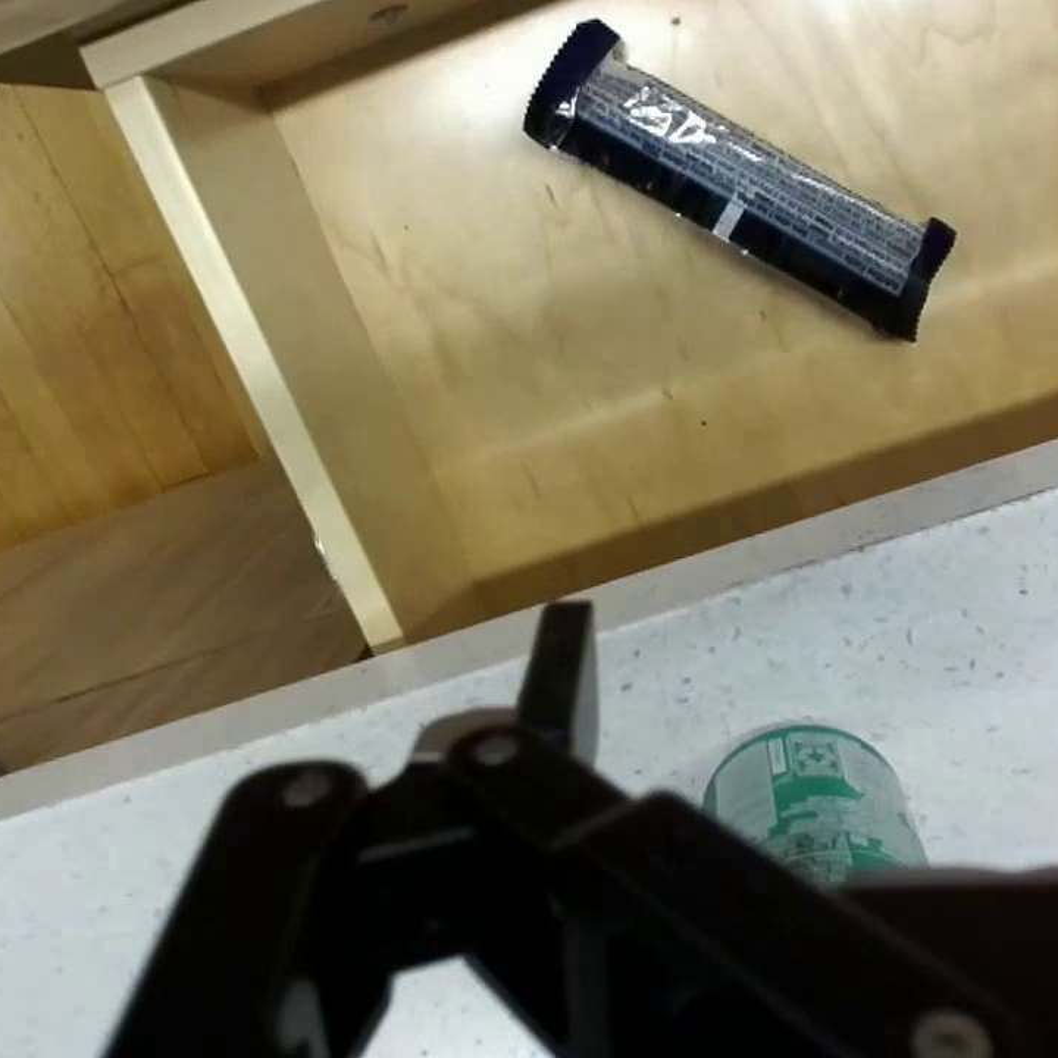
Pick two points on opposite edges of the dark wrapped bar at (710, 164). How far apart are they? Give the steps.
Actual span ≈ 15.5 cm
Edge pixels: (547, 68), (928, 293)
Apparent span = √((928 − 547)² + (293 − 68)²) = 442 px
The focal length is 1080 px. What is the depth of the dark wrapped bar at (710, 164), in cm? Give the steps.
Distance = focal length × actual span ÷ apparent span = 1080 × 15.5 ÷ 442 = 37.9 cm
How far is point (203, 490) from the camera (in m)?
1.048
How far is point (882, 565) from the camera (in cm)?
28.0
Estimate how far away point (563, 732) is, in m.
0.125
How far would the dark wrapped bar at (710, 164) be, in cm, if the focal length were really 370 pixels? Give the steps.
Distance = focal length × actual span ÷ apparent span = 370 × 15.5 ÷ 442 = 13.0 cm
